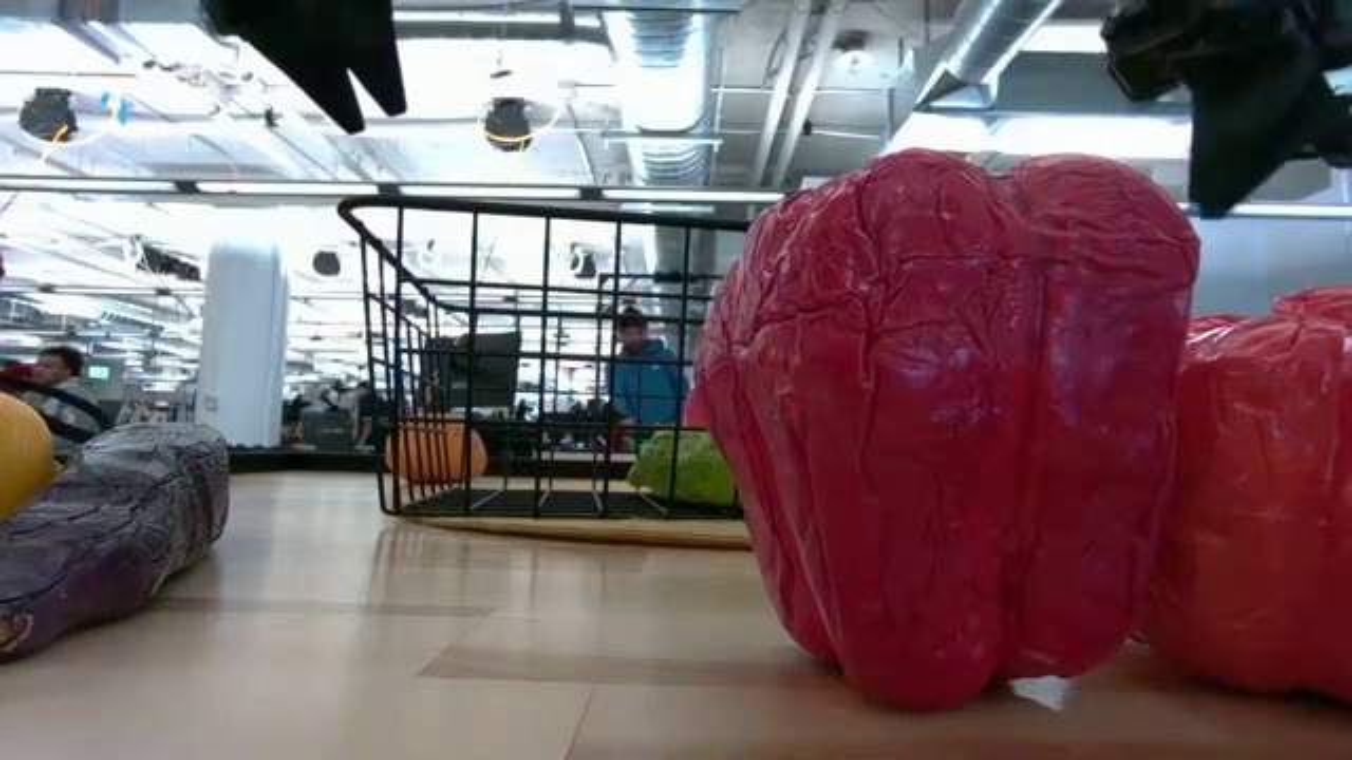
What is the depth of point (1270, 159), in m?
0.36
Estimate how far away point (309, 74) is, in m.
0.40
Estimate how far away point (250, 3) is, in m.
0.39
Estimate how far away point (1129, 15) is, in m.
0.39
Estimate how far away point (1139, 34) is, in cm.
40.3
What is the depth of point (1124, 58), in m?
0.41
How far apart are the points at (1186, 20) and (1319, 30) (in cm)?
5.9
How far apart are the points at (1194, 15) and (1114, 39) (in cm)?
4.5
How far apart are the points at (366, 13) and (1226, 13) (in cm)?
43.0
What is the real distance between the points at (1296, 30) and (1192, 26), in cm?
6.7
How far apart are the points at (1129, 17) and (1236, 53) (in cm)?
7.1
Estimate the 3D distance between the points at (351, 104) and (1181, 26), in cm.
48.2
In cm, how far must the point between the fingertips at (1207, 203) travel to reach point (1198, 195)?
1.3
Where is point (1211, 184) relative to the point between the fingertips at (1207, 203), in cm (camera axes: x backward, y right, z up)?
1.3, -0.8, 0.7
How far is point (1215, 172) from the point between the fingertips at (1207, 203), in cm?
2.0
